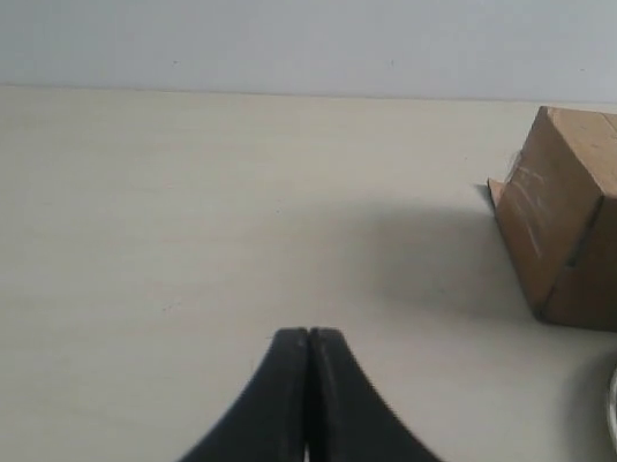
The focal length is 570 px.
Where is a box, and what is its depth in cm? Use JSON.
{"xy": [588, 198], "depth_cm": 35.7}
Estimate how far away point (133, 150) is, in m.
0.547
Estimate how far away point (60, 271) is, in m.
0.399
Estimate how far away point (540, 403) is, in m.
0.343
